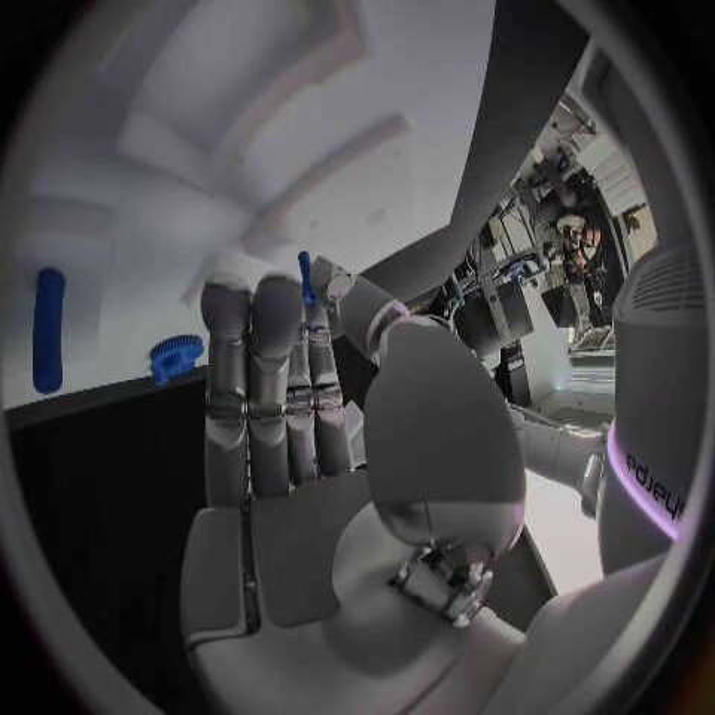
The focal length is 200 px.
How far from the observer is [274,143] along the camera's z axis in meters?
0.06

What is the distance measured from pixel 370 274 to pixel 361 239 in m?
0.11

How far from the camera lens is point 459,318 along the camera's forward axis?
1.20m

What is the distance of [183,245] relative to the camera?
82 millimetres

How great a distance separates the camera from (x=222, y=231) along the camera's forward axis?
0.302 feet

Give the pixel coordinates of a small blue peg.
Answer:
(306,277)

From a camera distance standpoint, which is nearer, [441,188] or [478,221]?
[441,188]

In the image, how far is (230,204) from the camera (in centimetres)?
8.0

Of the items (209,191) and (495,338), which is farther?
(495,338)

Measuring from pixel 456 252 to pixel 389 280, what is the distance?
145 millimetres

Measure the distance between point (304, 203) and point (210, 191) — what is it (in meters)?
0.05

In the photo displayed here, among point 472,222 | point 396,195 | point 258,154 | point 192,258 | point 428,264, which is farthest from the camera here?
point 428,264

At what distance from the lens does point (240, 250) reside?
0.11 m

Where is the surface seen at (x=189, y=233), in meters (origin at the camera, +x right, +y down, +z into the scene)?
(-0.087, -0.053, 0.078)

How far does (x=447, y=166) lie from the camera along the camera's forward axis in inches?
4.49

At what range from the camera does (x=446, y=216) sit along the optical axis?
7.51 inches

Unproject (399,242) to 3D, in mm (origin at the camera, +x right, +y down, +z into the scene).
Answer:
(54, -105, 211)

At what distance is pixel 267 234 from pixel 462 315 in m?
1.33
